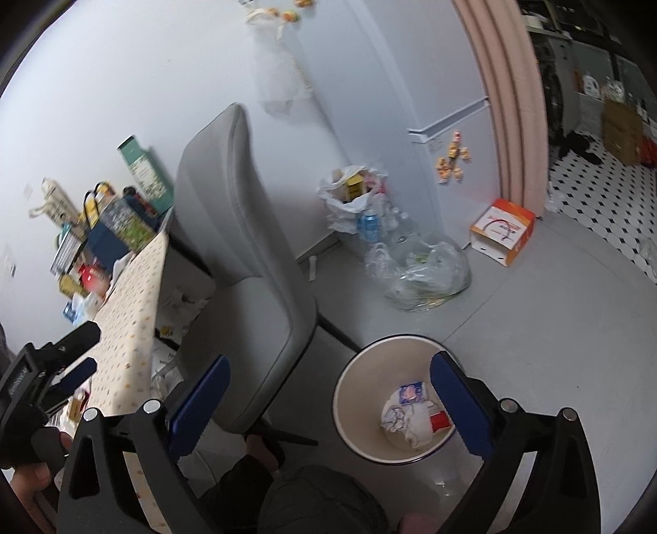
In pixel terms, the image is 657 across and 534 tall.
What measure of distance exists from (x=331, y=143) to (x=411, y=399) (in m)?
1.073

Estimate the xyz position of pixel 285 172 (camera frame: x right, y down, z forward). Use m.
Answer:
(-0.191, -0.485, 1.042)

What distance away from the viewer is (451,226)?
2.826ft

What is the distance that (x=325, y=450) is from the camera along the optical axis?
733mm

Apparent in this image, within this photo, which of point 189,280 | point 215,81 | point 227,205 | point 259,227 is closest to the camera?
point 227,205

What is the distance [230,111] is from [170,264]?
94.0 cm

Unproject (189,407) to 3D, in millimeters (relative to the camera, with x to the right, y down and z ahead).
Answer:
(-48, 43, 69)

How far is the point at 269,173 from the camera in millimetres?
1012

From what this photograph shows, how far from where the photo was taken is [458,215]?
33.06 inches

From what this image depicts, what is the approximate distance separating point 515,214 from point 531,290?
0.336m

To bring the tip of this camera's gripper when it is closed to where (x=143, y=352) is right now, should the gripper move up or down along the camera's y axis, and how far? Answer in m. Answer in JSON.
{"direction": "down", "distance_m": 0.064}

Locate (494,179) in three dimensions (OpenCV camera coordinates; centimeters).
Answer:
(71.0, -43.7, 84.7)

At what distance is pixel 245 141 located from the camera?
0.376 meters

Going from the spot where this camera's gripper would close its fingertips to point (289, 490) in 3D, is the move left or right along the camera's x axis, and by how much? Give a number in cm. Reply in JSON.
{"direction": "left", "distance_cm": 5.8}

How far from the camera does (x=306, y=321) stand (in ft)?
1.883

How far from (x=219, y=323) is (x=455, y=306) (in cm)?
81.9

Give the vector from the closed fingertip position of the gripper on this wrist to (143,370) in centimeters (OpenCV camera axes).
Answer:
(-25.1, 8.3, 12.8)

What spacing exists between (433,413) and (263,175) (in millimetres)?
1068

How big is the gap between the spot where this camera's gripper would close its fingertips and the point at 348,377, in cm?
36.9

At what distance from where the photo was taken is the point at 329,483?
0.308 meters

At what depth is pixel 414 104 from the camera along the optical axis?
0.534 metres

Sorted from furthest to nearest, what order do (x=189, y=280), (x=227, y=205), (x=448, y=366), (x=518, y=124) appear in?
1. (x=189, y=280)
2. (x=518, y=124)
3. (x=227, y=205)
4. (x=448, y=366)

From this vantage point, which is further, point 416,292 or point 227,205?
point 416,292

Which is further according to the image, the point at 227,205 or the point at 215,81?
the point at 215,81

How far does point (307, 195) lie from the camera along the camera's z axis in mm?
1148

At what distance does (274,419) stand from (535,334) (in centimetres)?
102.7
